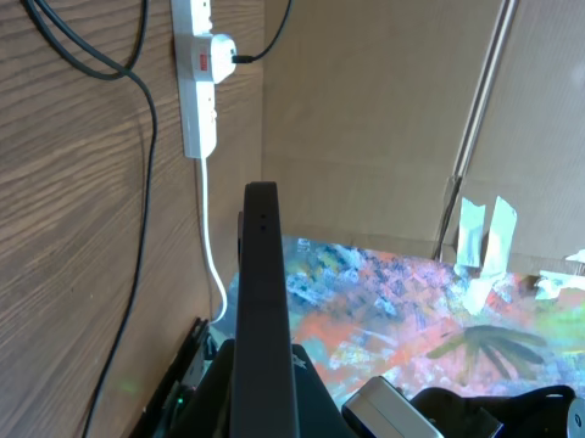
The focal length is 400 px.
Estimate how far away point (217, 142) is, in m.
0.626
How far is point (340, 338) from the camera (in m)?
1.113
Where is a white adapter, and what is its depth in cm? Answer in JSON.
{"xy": [204, 49], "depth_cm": 42.9}
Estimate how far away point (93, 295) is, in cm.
36.5
